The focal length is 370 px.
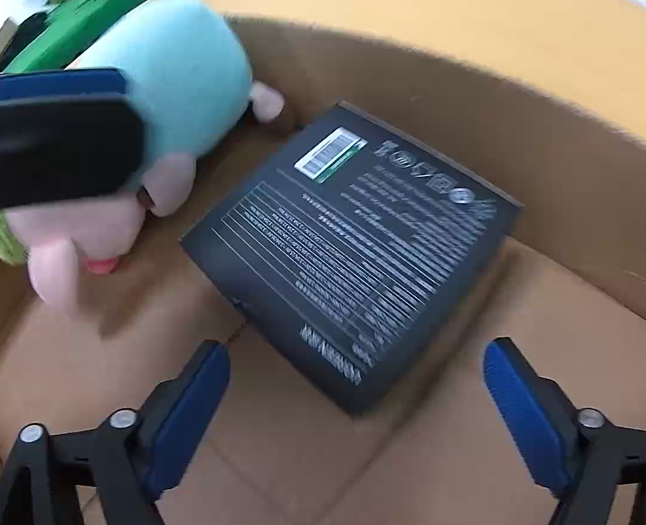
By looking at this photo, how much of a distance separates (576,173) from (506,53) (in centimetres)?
20.0

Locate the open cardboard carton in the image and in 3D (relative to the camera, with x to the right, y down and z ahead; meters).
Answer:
[621,163], at (0.096, -0.031, 0.085)

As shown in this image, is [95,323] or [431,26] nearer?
[95,323]

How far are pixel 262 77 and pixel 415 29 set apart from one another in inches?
6.67

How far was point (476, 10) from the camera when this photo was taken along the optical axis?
272 mm

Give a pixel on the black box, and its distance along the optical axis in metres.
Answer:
(354, 255), 0.123 metres

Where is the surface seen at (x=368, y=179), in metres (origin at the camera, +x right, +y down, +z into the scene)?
(0.017, -0.032, 0.136)

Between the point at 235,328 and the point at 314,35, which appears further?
the point at 235,328

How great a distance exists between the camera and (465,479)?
11.7cm

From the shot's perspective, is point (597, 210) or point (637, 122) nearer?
point (597, 210)

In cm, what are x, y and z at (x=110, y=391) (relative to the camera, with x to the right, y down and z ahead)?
(-11.6, 7.1, 16.5)

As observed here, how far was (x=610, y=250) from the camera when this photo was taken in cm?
10.9

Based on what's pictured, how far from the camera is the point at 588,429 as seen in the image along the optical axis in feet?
0.201

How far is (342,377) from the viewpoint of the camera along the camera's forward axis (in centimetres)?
10.7

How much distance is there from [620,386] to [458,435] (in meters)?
0.078

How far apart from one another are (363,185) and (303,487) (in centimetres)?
12.4

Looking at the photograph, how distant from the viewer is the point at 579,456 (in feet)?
0.188

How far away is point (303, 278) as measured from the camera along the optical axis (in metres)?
0.123

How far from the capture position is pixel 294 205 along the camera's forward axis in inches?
5.37
